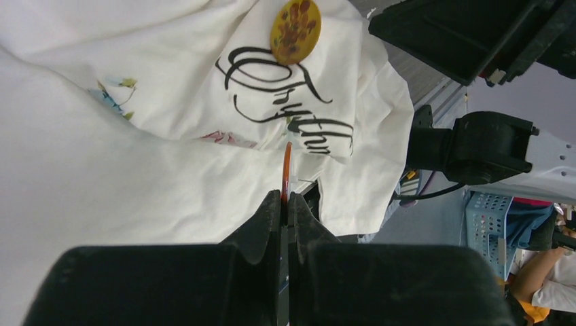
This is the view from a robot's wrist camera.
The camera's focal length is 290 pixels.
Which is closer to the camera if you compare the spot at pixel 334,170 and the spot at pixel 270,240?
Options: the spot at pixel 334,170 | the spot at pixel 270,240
the spot at pixel 270,240
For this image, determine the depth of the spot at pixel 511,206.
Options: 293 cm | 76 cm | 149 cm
76 cm
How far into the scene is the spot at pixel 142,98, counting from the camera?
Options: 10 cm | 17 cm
17 cm
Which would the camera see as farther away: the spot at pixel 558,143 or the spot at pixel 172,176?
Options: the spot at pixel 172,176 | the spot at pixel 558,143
the spot at pixel 558,143
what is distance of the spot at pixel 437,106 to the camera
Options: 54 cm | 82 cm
54 cm
